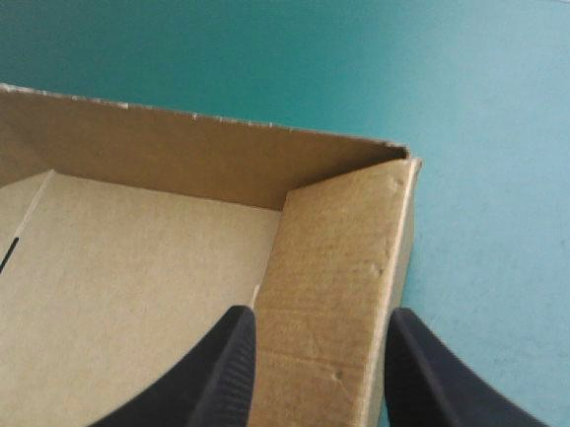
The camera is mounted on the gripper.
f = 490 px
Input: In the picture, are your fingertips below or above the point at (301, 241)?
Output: below
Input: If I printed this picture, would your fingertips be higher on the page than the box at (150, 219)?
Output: no
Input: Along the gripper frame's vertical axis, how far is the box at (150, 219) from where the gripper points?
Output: 51 millimetres down
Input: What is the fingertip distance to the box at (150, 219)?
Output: 250 millimetres
